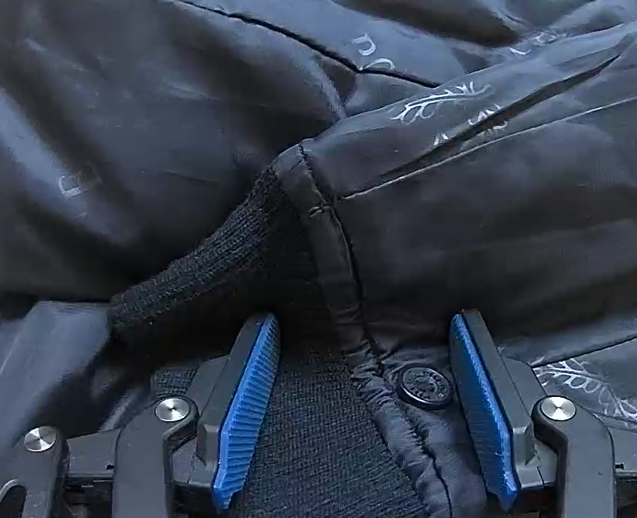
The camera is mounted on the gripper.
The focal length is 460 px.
Question: Camera-to-pixel (264, 66) range?
Answer: 105 millimeters

Question: Pixel (484, 254) vs pixel (297, 505), which is nearer the lens?
Answer: pixel (297, 505)

Question: Is it more than 170 millimeters from the camera to pixel (104, 83)? Return a boolean.
Answer: false

